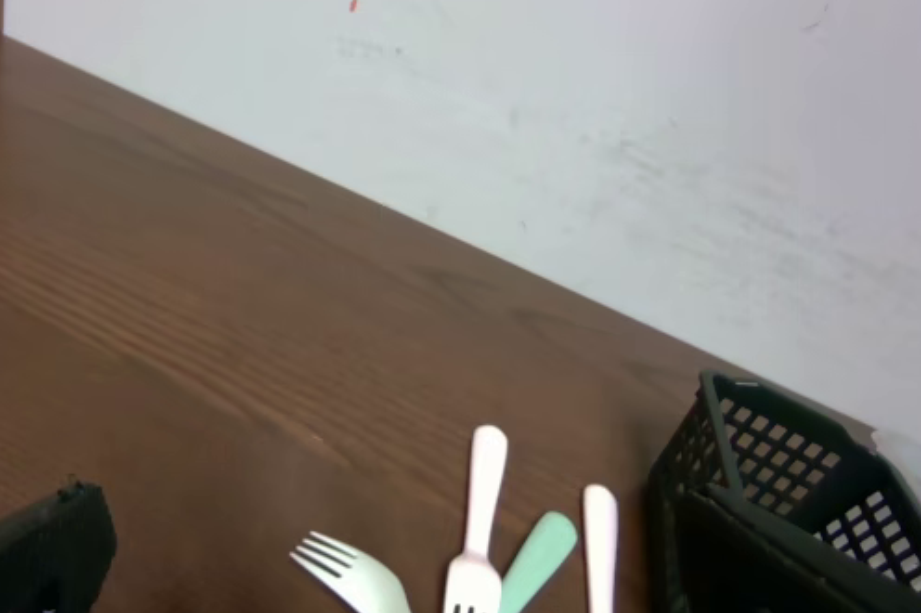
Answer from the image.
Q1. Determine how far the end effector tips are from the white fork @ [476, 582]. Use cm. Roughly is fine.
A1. 23

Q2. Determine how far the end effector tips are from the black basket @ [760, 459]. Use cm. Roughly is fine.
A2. 38

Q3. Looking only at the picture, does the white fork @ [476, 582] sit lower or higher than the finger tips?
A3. lower

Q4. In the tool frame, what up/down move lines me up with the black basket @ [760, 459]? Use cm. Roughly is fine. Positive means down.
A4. 18

